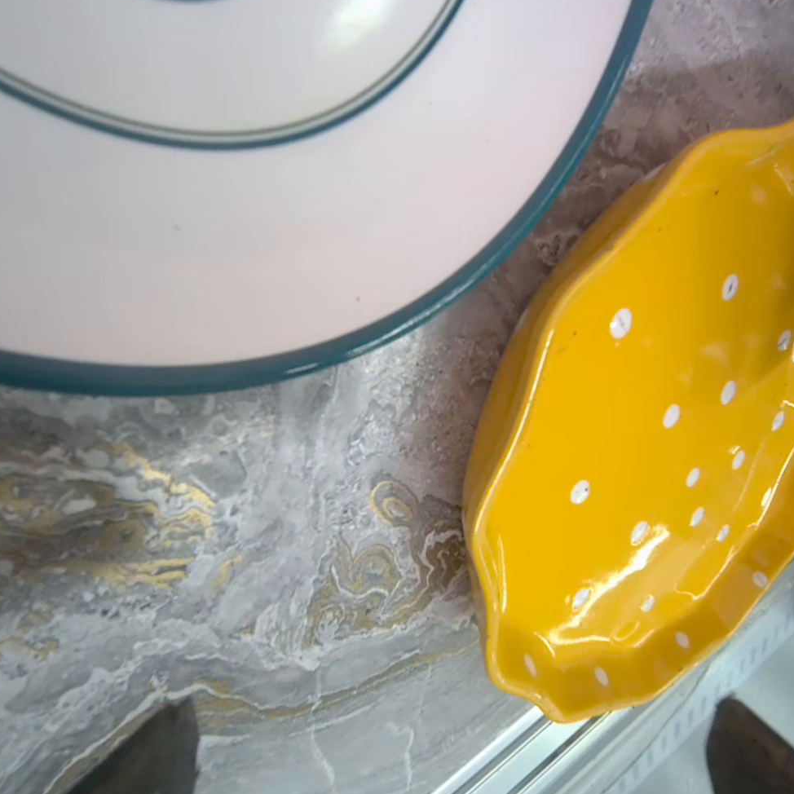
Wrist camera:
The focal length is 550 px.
> What left-right shift would put the TCP in line with the yellow dotted plate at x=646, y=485, in m? Tell me briefly.
Approximately 0.067 m right.
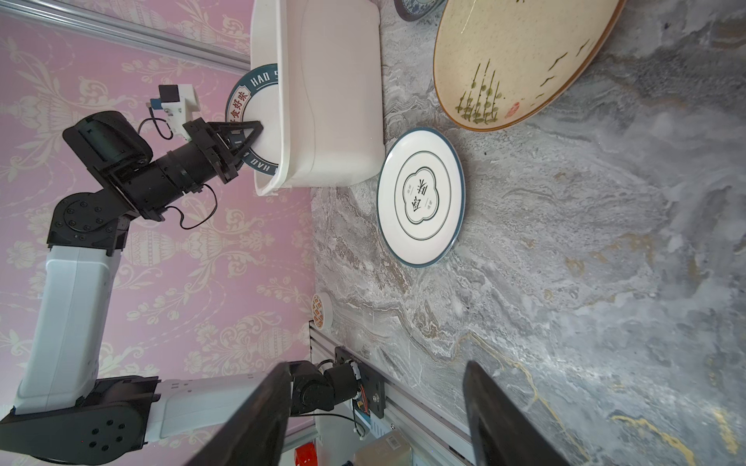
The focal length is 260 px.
> What left-right shift would put the TCP in line with the white plate at x=420, y=181, in m? Tell me briefly.
Approximately 0.065 m right.
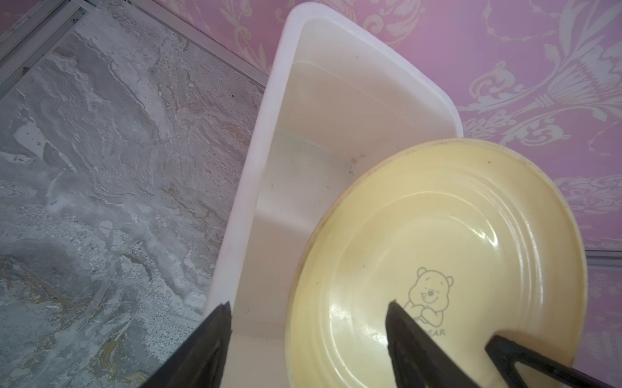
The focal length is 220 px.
> What left-right shift would put the TCP in line with the white bin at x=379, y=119, in m? Tell me briefly.
Approximately 0.097 m right.
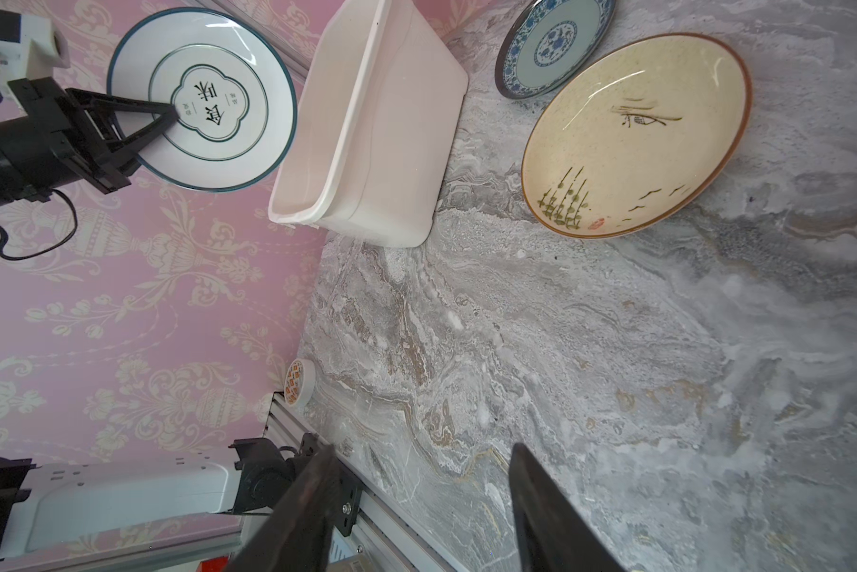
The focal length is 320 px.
> What left-right shift would put the TCP in line with the cream brown-rimmed plate at x=635, y=136, in m? Tell me briefly.
Approximately 0.202 m right.
